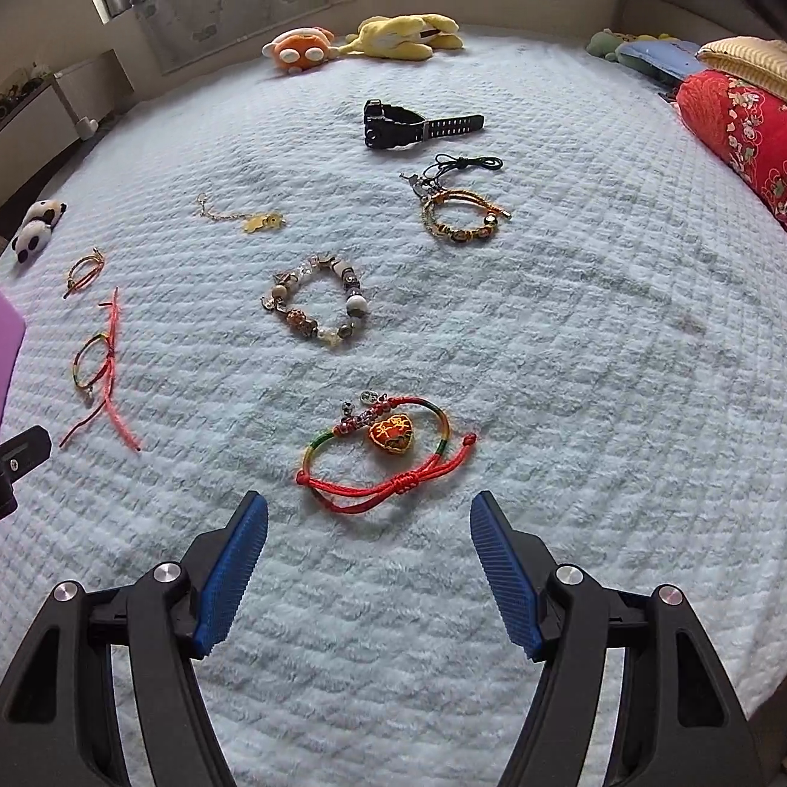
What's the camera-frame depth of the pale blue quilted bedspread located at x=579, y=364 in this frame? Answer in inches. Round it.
Around 7 inches.
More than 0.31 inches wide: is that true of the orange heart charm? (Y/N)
Y.
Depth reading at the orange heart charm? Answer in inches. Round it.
Around 7 inches.
